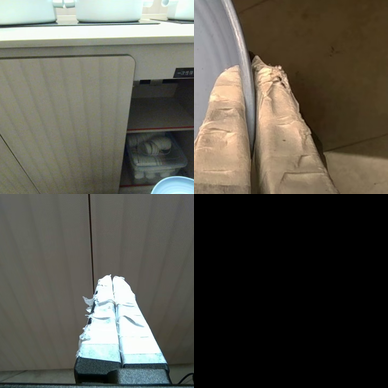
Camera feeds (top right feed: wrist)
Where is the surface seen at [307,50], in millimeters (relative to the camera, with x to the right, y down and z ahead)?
(29, -94, 693)

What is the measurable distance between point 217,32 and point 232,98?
42 millimetres

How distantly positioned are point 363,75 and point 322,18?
13.8 cm

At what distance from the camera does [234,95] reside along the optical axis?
0.113 m

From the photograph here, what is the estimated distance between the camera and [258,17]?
71.8 cm

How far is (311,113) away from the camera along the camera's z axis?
69.7 cm

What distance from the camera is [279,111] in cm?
10.8

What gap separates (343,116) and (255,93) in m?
0.569

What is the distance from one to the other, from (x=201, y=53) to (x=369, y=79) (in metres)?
0.548

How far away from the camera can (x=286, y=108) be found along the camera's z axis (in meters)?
0.110

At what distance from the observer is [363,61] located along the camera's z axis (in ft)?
2.178

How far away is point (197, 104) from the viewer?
14.9cm

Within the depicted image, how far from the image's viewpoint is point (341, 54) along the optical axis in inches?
26.58

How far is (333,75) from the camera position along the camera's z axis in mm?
680

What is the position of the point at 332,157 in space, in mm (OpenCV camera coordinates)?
(78, 119, 686)

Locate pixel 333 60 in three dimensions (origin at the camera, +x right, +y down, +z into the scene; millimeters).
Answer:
(78, -72, 680)
